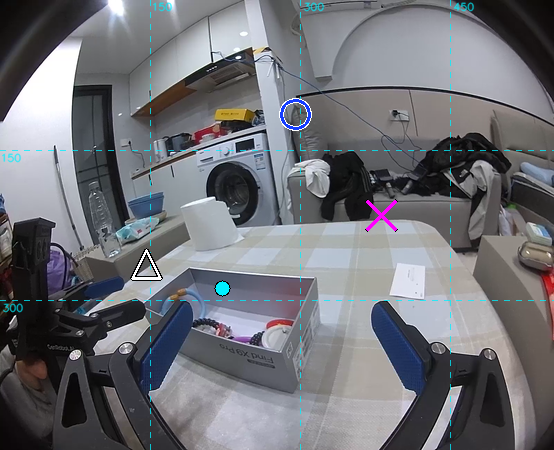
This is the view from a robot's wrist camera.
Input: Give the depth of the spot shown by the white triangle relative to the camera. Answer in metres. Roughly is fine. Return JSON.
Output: {"answer_m": 0.50}
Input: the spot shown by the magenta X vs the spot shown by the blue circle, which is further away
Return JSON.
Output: {"answer": "spot shown by the blue circle"}
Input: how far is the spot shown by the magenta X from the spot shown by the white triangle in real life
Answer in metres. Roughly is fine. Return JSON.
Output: {"answer_m": 1.07}
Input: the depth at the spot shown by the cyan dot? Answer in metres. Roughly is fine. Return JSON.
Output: {"answer_m": 0.27}
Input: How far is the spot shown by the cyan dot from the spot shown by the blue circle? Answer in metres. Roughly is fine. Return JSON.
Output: {"answer_m": 1.37}
